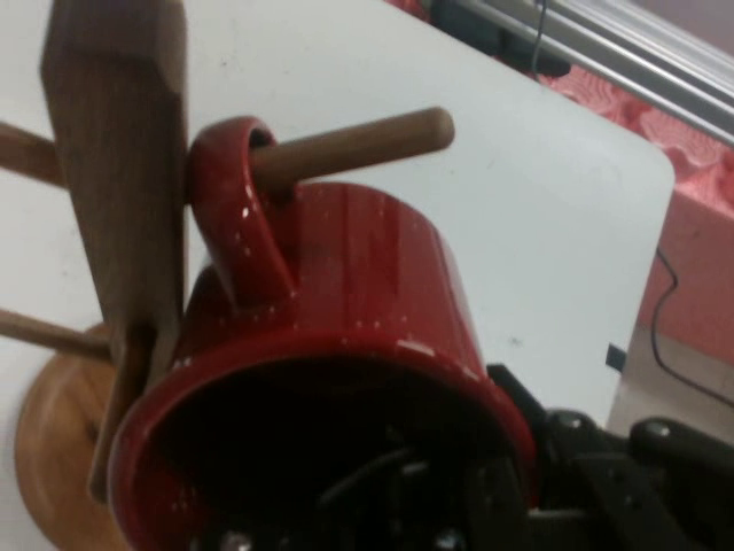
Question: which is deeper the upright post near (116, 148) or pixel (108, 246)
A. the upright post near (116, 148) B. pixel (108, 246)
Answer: B

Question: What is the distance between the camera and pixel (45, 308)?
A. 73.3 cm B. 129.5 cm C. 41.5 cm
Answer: C

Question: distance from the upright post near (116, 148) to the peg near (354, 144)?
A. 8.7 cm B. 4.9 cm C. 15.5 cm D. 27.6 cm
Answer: B

